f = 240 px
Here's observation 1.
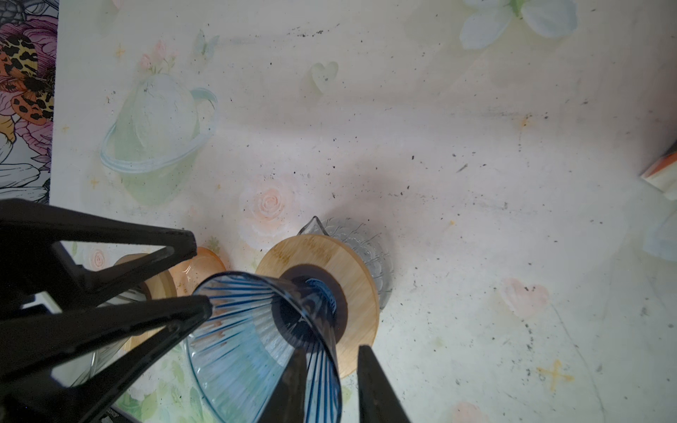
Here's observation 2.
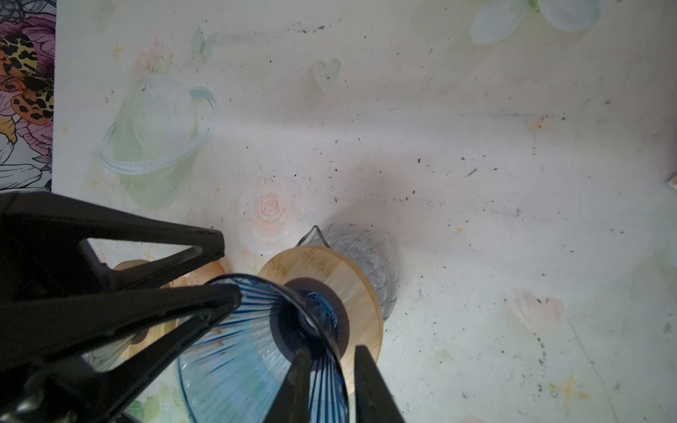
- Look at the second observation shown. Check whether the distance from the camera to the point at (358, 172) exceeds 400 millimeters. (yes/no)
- no
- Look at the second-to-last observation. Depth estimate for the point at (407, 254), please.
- 251 millimeters
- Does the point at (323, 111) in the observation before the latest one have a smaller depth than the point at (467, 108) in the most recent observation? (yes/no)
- no
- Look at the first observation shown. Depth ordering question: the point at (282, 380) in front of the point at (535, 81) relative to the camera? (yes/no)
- yes
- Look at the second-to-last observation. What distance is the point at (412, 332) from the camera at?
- 251 millimeters
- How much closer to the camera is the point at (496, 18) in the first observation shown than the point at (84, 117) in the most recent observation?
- 218 millimeters
